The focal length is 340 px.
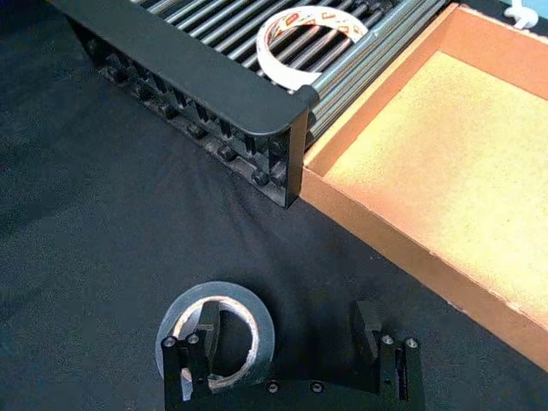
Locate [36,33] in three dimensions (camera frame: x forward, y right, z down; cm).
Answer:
(31.7, -22.7, -16.8)

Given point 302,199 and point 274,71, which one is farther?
point 274,71

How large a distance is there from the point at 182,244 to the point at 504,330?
0.187m

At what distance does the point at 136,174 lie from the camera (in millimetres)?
239

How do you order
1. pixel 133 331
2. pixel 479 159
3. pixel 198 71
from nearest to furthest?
pixel 198 71
pixel 133 331
pixel 479 159

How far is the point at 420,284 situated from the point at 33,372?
0.726ft

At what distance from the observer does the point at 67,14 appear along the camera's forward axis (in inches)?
7.45

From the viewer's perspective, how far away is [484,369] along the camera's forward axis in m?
0.176

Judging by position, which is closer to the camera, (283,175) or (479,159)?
(283,175)

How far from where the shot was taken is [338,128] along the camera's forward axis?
8.13 inches

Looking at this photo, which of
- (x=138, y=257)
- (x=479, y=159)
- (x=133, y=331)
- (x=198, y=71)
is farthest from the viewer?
(x=479, y=159)

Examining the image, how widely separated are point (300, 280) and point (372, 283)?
0.139ft

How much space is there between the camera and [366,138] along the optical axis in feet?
0.816

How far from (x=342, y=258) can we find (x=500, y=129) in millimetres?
162

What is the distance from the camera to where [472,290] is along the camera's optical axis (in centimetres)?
16.8

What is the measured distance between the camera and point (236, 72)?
0.160 m

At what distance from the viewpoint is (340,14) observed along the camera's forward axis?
0.925 ft

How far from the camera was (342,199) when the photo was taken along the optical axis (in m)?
0.191

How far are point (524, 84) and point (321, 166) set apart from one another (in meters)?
0.191

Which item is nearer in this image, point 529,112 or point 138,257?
point 138,257

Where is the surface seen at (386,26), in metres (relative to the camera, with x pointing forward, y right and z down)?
(0.198, 0.065, -0.109)

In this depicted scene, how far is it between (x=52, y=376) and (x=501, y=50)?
37.6 cm

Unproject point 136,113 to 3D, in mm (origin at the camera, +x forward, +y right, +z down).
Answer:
(266, -111, -77)
